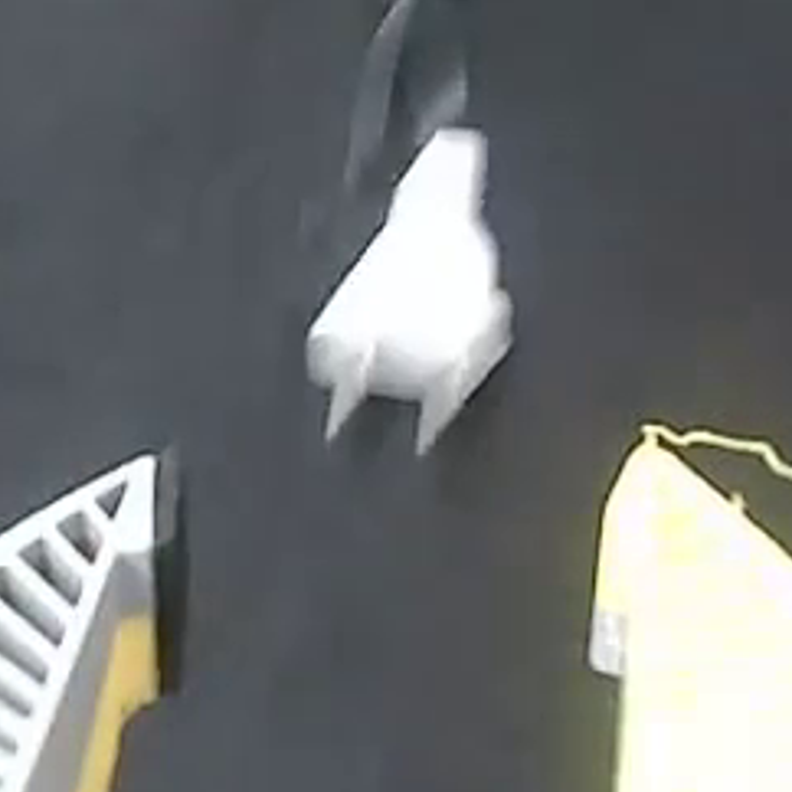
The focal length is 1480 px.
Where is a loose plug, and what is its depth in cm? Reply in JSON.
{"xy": [417, 306], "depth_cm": 21.0}
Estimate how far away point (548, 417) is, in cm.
20.6
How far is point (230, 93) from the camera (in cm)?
23.5
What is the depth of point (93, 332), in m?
0.215
